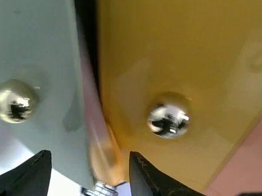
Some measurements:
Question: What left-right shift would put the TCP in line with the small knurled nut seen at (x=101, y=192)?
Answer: 0.5 inches right

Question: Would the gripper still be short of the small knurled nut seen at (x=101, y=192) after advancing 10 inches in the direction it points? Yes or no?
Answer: no

